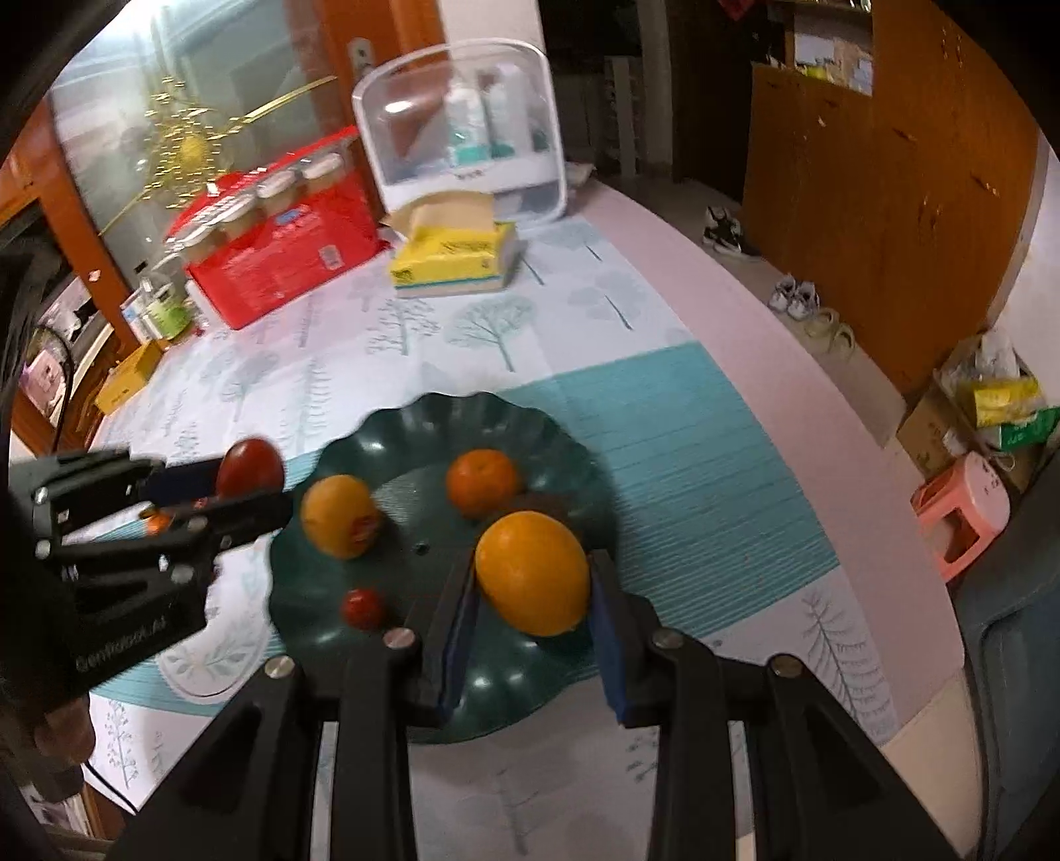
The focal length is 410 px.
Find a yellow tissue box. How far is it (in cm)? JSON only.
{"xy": [443, 261], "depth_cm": 39.5}
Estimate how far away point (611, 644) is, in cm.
8.3
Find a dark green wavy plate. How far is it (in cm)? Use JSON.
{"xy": [403, 450], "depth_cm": 29.6}
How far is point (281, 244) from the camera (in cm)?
43.3
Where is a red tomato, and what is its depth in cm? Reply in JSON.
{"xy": [252, 467], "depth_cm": 13.6}
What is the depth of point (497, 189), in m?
0.442
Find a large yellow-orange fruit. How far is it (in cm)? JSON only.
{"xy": [531, 566], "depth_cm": 10.3}
